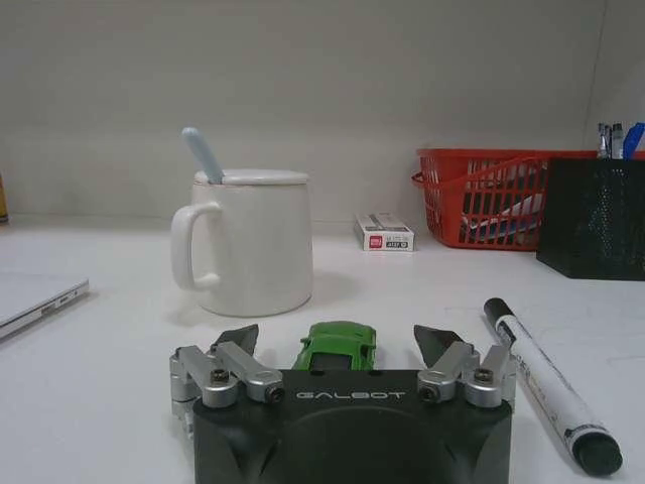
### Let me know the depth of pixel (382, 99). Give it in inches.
22.6 in

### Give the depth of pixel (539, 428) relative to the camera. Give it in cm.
16.9 cm

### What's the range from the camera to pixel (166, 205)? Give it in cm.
63.6 cm

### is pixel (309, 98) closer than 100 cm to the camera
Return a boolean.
True

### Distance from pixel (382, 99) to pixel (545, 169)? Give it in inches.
9.9 in

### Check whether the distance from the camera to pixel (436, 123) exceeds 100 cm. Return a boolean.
False

